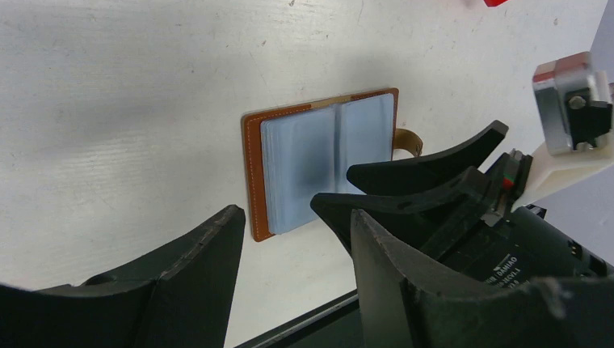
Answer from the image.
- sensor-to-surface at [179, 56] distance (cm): 20.5
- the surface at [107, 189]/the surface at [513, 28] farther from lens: surface at [513, 28]
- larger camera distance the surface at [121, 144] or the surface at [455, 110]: surface at [455, 110]
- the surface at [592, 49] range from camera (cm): 61.8
